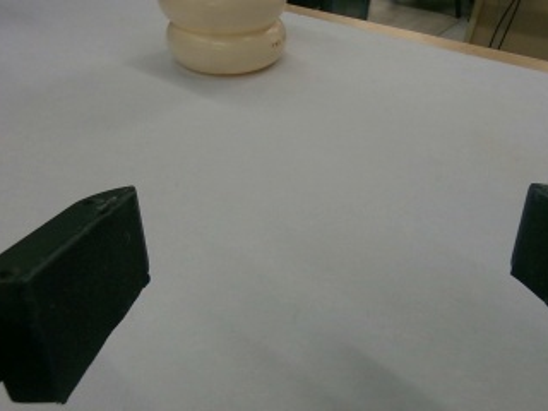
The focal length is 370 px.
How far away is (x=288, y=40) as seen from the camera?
15.14 inches

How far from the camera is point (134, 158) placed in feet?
0.749

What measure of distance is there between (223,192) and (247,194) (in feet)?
0.043

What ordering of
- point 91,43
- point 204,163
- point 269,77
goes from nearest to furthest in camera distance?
1. point 204,163
2. point 269,77
3. point 91,43

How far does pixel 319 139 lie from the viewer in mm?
242

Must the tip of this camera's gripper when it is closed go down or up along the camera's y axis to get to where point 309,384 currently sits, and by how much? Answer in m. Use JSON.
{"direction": "down", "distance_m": 0.055}

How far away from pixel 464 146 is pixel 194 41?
0.719 feet

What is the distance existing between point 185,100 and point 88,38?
0.580 feet

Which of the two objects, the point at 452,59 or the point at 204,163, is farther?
the point at 452,59

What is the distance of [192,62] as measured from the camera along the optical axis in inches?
12.27

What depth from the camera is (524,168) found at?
0.213 meters

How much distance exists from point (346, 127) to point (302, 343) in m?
0.160

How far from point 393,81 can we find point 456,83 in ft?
0.179

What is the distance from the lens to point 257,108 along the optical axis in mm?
273

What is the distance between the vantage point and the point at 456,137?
240mm

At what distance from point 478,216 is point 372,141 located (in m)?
0.083

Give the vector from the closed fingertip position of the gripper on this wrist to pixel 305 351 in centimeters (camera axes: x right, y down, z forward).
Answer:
(-0.6, 4.7, 2.4)

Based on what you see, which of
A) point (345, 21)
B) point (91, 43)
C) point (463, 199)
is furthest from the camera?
point (345, 21)

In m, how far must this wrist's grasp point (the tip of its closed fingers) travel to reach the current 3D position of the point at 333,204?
0.085

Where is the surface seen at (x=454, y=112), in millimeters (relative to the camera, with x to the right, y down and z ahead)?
(134, -69, 266)

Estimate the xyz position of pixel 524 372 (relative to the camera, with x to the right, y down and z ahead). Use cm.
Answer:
(8.9, 5.9, 12.5)

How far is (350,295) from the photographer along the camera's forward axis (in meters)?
0.152

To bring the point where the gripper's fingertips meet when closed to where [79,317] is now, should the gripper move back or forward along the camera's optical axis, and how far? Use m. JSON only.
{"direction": "back", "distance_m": 0.044}

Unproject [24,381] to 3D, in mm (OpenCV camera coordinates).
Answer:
(-39, 28, 62)

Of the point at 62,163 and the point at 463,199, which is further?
the point at 62,163

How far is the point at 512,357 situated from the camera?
12.9cm

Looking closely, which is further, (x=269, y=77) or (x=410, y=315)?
(x=269, y=77)
